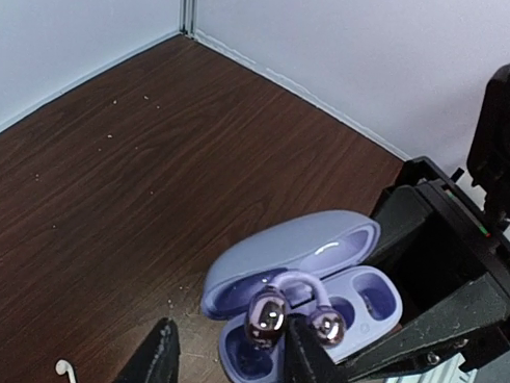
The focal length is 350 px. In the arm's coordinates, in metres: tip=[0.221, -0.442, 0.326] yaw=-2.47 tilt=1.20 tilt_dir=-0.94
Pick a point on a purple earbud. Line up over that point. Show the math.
Purple earbud: at (266, 314)
Where the gripper would land: (229, 341)
Gap right in the image ≈ 0.009 m
Gap up in the image ≈ 0.003 m
Image right, in the arm's axes = (cos(yaw), sin(yaw)) = (cos(-2.47), sin(-2.47)) = (-0.783, -0.622)
Image up, in the arm's axes = (-sin(yaw), cos(yaw)) = (0.622, -0.783)
Move = gap right · image right + gap up · image up = 0.009 · (-0.783, -0.622) + 0.003 · (0.622, -0.783) = (-0.005, -0.008) m
Goal = tip + move = (0.221, -0.442) + (-0.005, -0.008) = (0.216, -0.450) m
Distance to move = √((-0.005)² + (-0.008)²) = 0.009 m
Lined up to begin with (within 0.02 m)? 0.009 < 0.02, so yes
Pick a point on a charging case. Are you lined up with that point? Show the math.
Charging case: at (326, 245)
Where the gripper would land: (229, 341)
Gap right in the image ≈ 0.029 m
Gap up in the image ≈ 0.025 m
Image right, in the arm's axes = (cos(yaw), sin(yaw)) = (cos(-2.47), sin(-2.47)) = (-0.783, -0.622)
Image up, in the arm's axes = (-sin(yaw), cos(yaw)) = (0.622, -0.783)
Move = gap right · image right + gap up · image up = 0.029 · (-0.783, -0.622) + 0.025 · (0.622, -0.783) = (-0.007, -0.038) m
Goal = tip + move = (0.221, -0.442) + (-0.007, -0.038) = (0.214, -0.480) m
Distance to move = √((-0.007)² + (-0.038)²) = 0.039 m
Lined up (within 0.02 m)? 0.039 ≥ 0.02, so no
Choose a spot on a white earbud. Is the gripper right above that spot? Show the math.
White earbud: at (63, 367)
Where the gripper would land: (229, 341)
Gap right in the image ≈ -0.156 m
Gap up in the image ≈ 0.018 m, after correcting for the viewing angle (in raw pixels, the point is below the landing spot)
Image right, in the arm's axes = (cos(yaw), sin(yaw)) = (cos(-2.47), sin(-2.47)) = (-0.783, -0.622)
Image up, in the arm's axes = (-sin(yaw), cos(yaw)) = (0.622, -0.783)
Move = gap right · image right + gap up · image up = -0.156 · (-0.783, -0.622) + 0.018 · (0.622, -0.783) = (0.133, 0.083) m
Goal = tip + move = (0.221, -0.442) + (0.133, 0.083) = (0.354, -0.359) m
Distance to move = √(0.133² + 0.083²) = 0.157 m
Lined up (within 0.02 m)? 0.157 ≥ 0.02, so no
